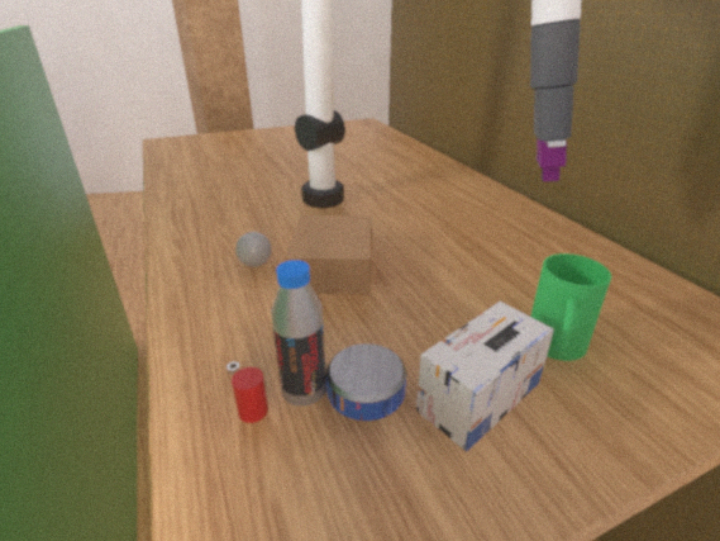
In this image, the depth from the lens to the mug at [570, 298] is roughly 478 millimetres.
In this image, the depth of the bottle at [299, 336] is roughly 424 millimetres.
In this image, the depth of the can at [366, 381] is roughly 454 millimetres.
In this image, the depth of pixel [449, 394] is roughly 411 millimetres.
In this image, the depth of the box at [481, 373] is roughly 401 millimetres.
